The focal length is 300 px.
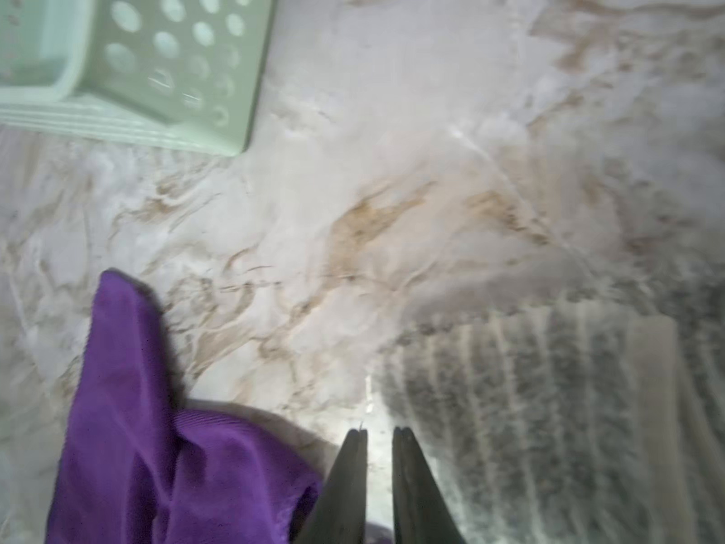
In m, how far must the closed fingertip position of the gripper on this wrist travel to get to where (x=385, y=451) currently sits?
0.051

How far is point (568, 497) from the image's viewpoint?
0.087m

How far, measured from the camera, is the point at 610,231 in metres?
0.102

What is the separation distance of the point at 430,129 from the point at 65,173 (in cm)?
34.5

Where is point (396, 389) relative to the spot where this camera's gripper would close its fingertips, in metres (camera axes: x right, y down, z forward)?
(0.008, -0.004, 0.033)

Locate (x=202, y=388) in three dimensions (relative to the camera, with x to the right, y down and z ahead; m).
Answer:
(-0.099, 0.068, 0.198)

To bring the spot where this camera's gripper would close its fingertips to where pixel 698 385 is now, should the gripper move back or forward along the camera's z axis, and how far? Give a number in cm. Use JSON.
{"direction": "back", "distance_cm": 1.7}

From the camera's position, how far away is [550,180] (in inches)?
4.39

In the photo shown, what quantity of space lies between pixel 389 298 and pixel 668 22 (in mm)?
136

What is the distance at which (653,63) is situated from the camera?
0.098m

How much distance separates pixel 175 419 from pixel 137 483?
52 mm

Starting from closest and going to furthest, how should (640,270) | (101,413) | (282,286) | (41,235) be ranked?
(640,270), (282,286), (101,413), (41,235)

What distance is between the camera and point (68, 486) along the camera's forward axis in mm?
259

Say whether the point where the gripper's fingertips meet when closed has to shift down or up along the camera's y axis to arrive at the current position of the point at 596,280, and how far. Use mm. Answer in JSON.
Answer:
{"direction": "up", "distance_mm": 47}

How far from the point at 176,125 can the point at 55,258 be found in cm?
25.2

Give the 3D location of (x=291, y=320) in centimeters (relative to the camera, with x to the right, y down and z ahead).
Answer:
(-3.8, 2.5, 16.7)

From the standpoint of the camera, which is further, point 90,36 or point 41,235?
point 41,235

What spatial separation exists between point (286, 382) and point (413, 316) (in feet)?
0.263

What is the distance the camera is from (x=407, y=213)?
0.454 ft

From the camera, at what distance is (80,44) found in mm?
108

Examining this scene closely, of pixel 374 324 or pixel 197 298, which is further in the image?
pixel 197 298

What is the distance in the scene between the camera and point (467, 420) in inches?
4.30

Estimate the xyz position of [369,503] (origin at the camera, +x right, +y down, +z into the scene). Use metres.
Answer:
(0.004, 0.100, 0.141)

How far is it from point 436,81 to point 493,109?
2.9cm

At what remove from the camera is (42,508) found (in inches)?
11.43

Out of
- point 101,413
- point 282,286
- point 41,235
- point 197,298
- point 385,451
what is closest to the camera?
point 385,451

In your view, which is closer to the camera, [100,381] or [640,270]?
[640,270]
